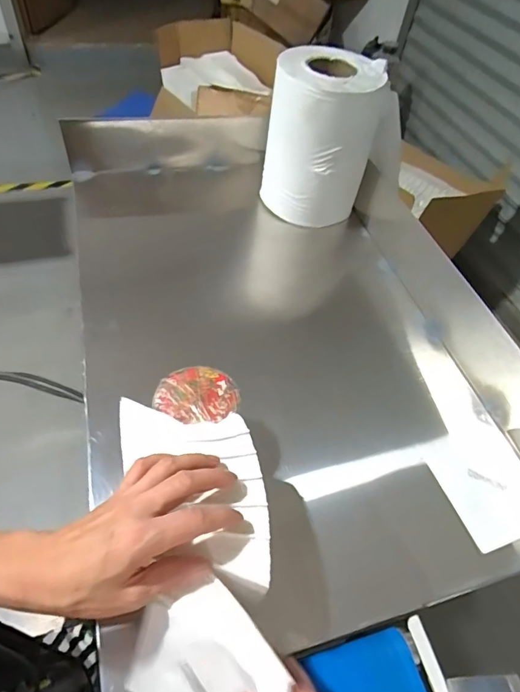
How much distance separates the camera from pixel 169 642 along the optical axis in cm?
32.0

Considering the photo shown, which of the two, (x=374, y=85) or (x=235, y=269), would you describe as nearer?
(x=374, y=85)

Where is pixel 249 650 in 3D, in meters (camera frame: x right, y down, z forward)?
(-0.007, 0.207, 0.300)

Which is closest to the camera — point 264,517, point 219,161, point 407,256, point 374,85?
point 264,517

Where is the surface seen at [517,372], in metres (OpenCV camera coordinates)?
(0.327, 0.033, 0.558)

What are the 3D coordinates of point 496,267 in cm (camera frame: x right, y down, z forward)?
(112.7, -37.5, 209.8)

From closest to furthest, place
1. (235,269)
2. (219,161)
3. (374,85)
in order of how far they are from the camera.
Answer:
(374,85) < (219,161) < (235,269)

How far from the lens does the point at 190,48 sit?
7.059 feet

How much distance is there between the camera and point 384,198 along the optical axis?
78.1cm

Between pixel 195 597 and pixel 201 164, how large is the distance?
2.532ft

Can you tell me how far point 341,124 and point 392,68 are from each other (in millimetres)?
1807

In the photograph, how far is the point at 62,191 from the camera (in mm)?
2264

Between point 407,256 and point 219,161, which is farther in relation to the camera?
point 219,161

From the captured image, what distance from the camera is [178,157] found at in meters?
0.844

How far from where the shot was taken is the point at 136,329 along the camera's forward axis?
5.420ft

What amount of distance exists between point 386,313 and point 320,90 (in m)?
0.414

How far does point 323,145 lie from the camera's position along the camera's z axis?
26.68 inches

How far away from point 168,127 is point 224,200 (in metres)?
0.184

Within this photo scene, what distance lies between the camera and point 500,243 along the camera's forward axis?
1989mm

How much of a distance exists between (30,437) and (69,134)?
3.435 ft

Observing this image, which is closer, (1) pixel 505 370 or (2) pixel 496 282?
(1) pixel 505 370

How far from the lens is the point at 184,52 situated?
220.3cm

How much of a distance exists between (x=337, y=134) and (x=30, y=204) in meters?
1.936
